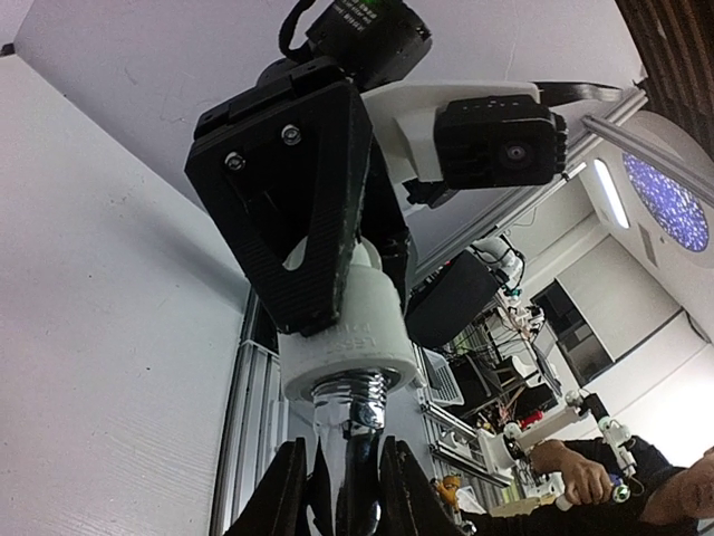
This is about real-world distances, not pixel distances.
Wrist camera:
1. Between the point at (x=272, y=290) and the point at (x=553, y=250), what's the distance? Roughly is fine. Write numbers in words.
Six thousand four hundred eighty-six millimetres.
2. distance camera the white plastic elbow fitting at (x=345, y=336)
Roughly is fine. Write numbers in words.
Eighty-six millimetres.
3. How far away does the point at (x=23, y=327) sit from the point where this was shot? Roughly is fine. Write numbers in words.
Three hundred nine millimetres.
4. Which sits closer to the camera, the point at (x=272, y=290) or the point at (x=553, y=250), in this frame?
The point at (x=272, y=290).
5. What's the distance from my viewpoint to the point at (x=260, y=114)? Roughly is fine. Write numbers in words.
One hundred twenty-one millimetres.
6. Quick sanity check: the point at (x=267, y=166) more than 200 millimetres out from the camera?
No.
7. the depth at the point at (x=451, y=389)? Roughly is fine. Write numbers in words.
One thousand four hundred eighty-five millimetres.
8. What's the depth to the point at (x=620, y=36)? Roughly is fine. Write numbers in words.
Five hundred seventy-six millimetres.
